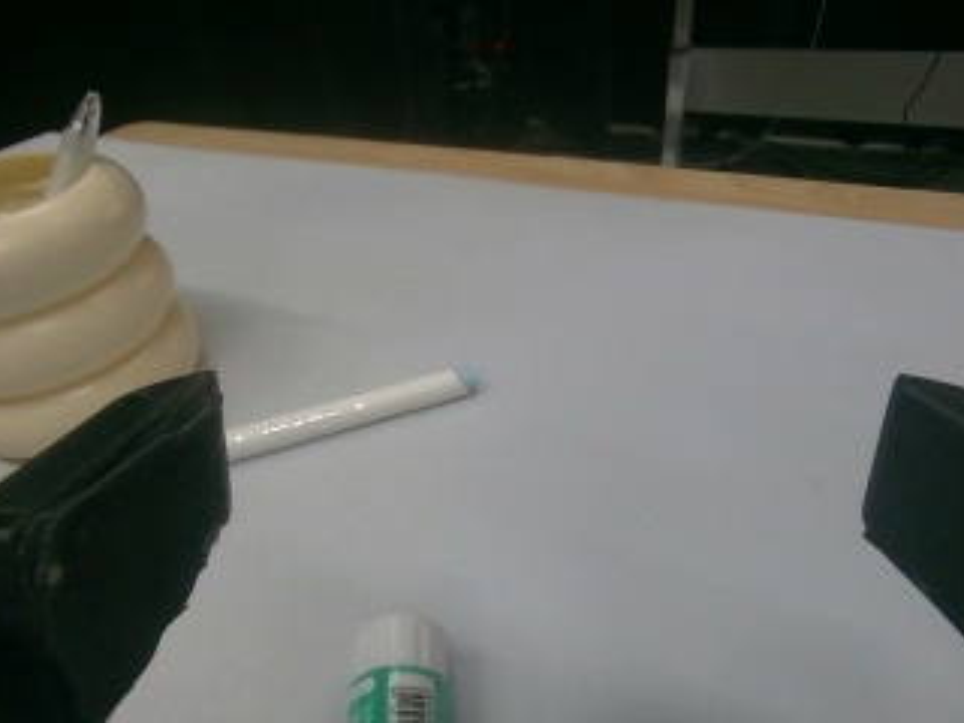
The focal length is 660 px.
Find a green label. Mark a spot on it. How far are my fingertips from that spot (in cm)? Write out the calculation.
Where the fingertips would meet: at (530, 411), depth: about 11.2 cm
Green label: at (396, 676), depth: about 15.8 cm
Forward = object depth - fingertip depth = 15.8 - 11.2 = 4.6 cm
Right of the fingertips: about -2.9 cm
Down from the fingertips: about 6.8 cm
Distance = sqrt(forward^2 + right^2 + down^2) = sqrt(4.6^2 + (-2.9)^2 + 6.8^2) = 8.7 cm
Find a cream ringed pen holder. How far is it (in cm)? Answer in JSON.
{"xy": [13, 302], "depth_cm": 22.0}
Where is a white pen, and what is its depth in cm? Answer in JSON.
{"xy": [350, 411], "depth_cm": 26.1}
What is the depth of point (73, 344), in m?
0.24
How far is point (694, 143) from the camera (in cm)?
190.9
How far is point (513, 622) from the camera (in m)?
0.19
